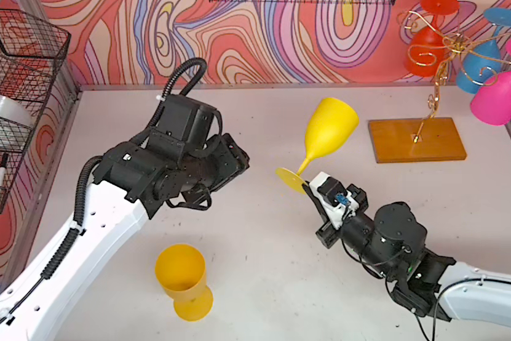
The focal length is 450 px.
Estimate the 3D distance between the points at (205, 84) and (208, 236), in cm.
47.6
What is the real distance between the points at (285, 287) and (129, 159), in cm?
50.0
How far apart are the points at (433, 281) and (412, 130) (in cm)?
55.1
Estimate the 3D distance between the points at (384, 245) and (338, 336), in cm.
30.0
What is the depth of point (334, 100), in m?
0.84
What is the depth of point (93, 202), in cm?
47.8
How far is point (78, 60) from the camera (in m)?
1.20
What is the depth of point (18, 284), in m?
0.43
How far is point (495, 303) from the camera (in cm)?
53.9
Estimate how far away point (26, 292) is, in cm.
41.8
